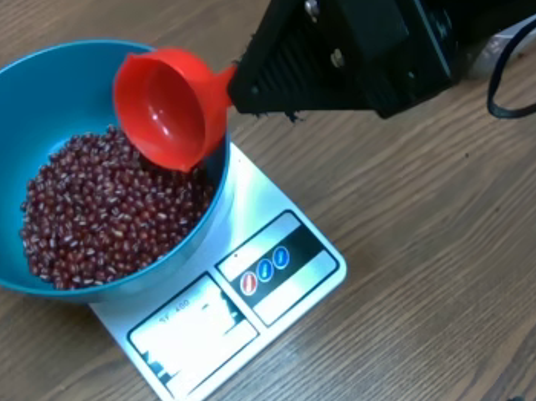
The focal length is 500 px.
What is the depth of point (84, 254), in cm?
30.9
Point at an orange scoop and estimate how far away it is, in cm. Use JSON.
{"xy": [172, 101], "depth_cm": 27.8}
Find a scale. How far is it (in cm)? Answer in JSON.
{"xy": [196, 325], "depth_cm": 32.4}
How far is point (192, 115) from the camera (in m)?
0.276
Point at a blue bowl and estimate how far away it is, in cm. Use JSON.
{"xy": [43, 101], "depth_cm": 32.6}
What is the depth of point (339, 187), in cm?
38.4
